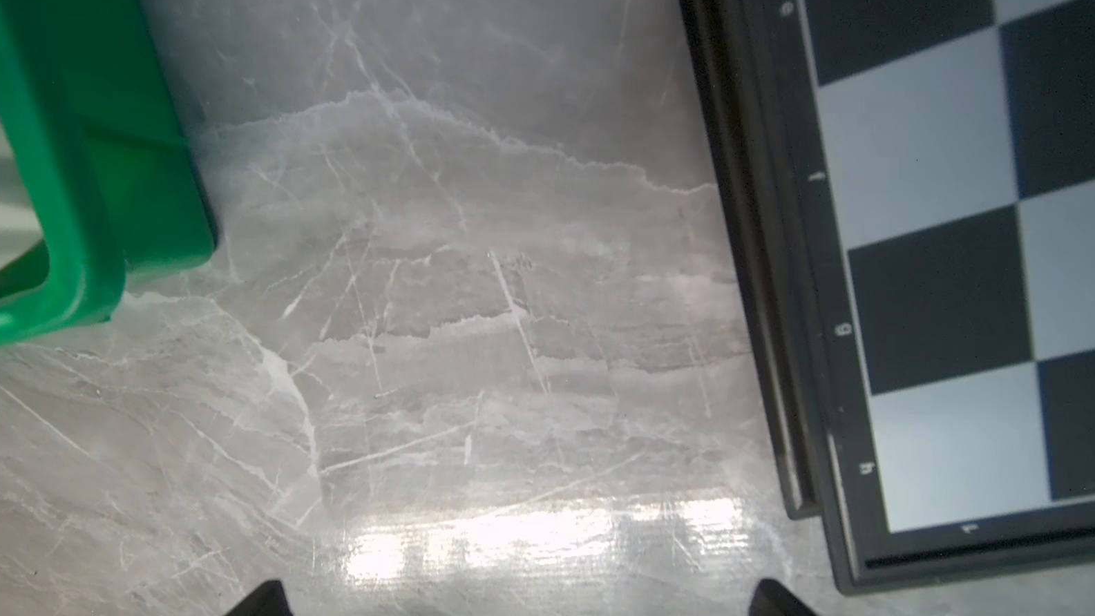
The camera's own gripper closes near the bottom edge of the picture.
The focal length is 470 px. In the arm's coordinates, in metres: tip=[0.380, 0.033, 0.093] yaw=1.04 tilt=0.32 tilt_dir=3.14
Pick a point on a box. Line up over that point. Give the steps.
Box: at (86, 152)
Going straight down, the gripper lands at: (558, 445)
Error right in the image ~ -0.123 m
Error up in the image ~ 0.090 m
Image right, in the arm's axes = (cos(yaw), sin(yaw)) = (cos(1.04), sin(1.04)) = (0.506, 0.862)
Image up, in the arm's axes = (-sin(yaw), cos(yaw)) = (-0.862, 0.506)
Move = error right * image right + error up * image up = -0.123 * (0.506, 0.862) + 0.090 * (-0.862, 0.506) = (-0.140, -0.060) m
Goal = tip + move = (0.380, 0.033) + (-0.140, -0.060) = (0.240, -0.027) m
Distance to move = sqrt((-0.140)**2 + (-0.060)**2) = 0.152 m
Already lined up (within 0.02 m)? 0.152 >= 0.02, so no
